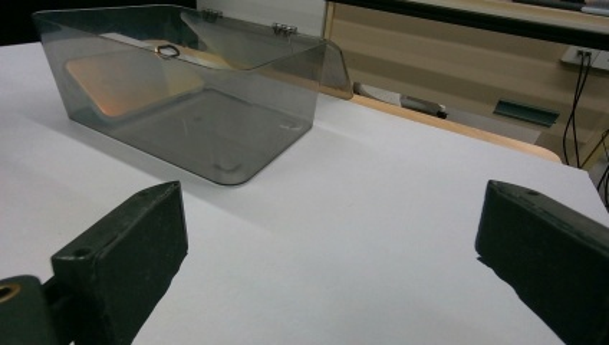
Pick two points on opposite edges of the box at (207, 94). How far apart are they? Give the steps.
Real span ≈ 25.6 cm
Edges: (48, 62), (313, 116)
Span in pixels = √((313 - 48)² + (116 - 62)²) = 270 px
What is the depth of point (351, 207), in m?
0.26
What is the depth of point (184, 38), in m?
0.41
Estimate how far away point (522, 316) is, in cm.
18.9
